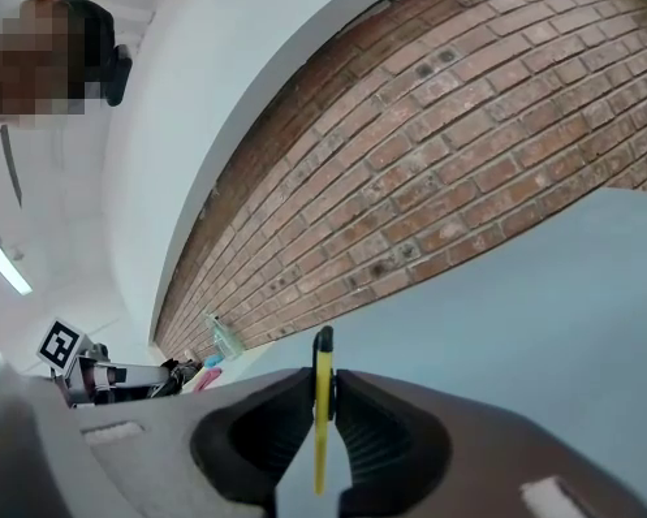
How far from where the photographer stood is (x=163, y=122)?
0.60 m

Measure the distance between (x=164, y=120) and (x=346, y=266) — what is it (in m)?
0.92

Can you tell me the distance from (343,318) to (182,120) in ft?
2.86

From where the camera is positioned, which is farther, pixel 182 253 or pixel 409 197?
pixel 182 253

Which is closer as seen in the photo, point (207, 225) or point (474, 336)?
point (474, 336)

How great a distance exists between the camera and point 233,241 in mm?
777

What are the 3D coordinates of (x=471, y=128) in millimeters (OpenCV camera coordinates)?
(321, -294, 336)

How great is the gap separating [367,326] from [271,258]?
0.42m

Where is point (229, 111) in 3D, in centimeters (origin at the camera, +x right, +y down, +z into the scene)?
(-24.8, -40.0, 44.3)

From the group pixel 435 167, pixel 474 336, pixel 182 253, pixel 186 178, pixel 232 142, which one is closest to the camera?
pixel 474 336

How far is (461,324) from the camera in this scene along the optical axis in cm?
25.1

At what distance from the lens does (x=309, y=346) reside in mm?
556

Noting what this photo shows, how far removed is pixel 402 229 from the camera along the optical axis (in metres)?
0.47

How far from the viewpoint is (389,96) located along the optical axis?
39.5 centimetres

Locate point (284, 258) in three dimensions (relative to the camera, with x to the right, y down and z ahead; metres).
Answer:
(-0.134, -0.003, 0.674)

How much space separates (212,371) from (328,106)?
1126mm

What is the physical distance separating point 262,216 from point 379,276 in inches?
17.18

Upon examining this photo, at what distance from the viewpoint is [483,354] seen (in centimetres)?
17.8

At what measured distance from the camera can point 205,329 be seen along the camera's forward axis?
1.21 m

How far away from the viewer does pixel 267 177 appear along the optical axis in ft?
2.01

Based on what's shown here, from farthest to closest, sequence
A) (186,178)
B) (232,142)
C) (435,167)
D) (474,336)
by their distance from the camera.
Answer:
(186,178), (232,142), (435,167), (474,336)

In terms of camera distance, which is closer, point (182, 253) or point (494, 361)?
point (494, 361)

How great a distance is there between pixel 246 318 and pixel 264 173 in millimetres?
657
